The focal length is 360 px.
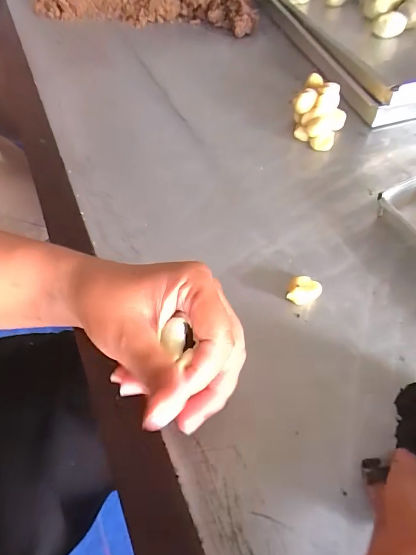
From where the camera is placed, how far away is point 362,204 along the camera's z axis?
0.370 metres

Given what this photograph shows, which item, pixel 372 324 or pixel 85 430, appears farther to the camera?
pixel 85 430

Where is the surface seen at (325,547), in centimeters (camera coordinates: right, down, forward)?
(6.8, 15.6, 20.8)

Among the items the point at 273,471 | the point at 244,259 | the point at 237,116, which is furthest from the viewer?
the point at 237,116

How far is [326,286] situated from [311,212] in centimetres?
9.0

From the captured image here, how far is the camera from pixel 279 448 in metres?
0.239

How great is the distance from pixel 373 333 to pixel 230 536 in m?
0.176

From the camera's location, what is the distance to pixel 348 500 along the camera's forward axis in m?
0.223

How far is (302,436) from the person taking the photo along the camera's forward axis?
24.4cm

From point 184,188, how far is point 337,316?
0.659ft

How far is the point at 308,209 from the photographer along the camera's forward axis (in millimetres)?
366

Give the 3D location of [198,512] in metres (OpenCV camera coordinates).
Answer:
(-0.006, 0.143, 0.220)

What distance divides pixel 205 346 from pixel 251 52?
0.530 meters

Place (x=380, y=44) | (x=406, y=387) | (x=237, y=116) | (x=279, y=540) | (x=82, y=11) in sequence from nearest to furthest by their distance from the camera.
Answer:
(x=279, y=540)
(x=406, y=387)
(x=237, y=116)
(x=380, y=44)
(x=82, y=11)

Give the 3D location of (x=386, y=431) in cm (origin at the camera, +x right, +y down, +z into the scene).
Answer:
(12.3, 10.6, 24.8)

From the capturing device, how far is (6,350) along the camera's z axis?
1.354ft

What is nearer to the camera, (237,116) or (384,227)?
(384,227)

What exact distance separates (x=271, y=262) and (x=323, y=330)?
7.6 centimetres

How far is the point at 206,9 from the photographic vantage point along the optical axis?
22.94 inches

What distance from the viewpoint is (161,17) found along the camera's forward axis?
0.604 m

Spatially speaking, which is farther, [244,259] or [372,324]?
[244,259]

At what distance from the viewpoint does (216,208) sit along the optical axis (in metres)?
0.367

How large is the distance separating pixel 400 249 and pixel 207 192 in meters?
0.195
